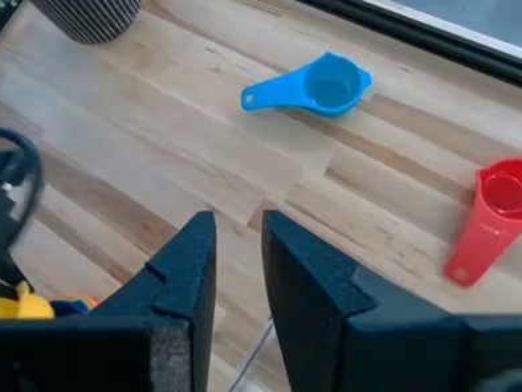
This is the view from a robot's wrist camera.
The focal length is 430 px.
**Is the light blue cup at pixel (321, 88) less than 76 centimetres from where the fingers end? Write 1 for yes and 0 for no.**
1

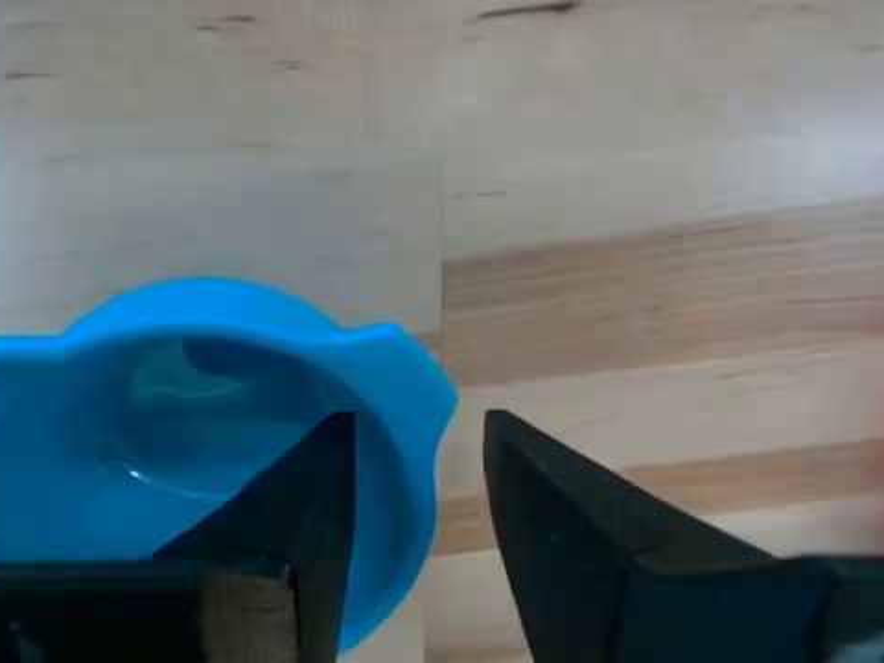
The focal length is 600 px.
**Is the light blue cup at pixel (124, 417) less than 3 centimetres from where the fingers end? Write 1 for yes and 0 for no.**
0

